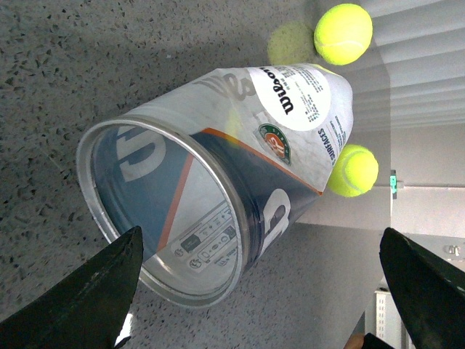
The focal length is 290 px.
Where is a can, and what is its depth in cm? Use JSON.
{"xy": [219, 163], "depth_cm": 10.1}
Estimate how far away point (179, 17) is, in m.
0.169
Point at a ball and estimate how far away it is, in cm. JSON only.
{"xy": [344, 28], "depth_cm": 32.7}
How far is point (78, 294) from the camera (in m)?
0.068
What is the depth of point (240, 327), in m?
0.226
